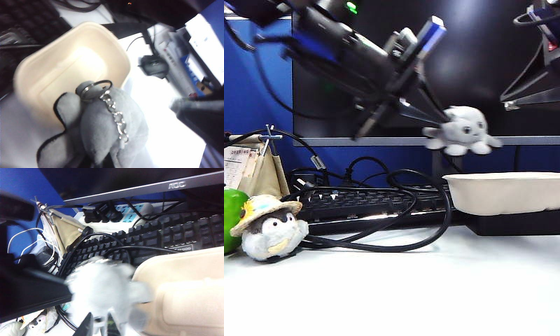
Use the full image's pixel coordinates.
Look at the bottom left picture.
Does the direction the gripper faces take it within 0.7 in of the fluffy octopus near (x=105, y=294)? no
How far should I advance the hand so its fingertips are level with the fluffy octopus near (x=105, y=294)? Around 0.045 m forward.
